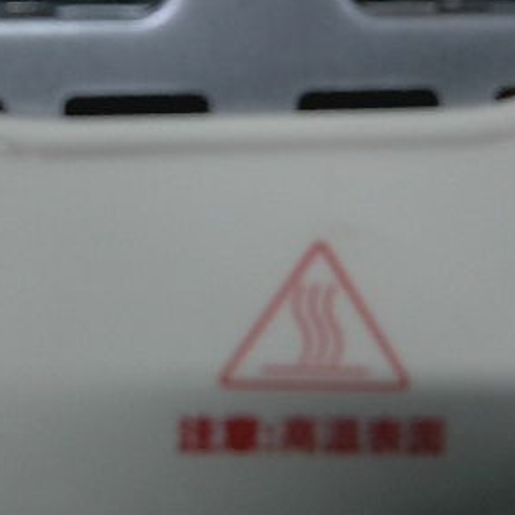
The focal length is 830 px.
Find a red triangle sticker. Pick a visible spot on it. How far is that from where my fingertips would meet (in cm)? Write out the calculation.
Where the fingertips would meet: at (300, 482), depth ≈ 16.0 cm
Red triangle sticker: at (316, 341), depth ≈ 7.9 cm
Forward = object depth − fingertip depth = 7.9 − 16.0 = -8.1 cm
Right of the fingertips ≈ -0.4 cm
Down from the fingertips ≈ -4.4 cm
Straight-line distance = √(forward² + right² + down²) = √((-8.1)² + (-0.4)² + (-4.4)²) = 9.2 cm
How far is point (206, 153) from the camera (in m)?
0.08
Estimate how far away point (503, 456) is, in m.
0.08
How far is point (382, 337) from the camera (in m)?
0.08
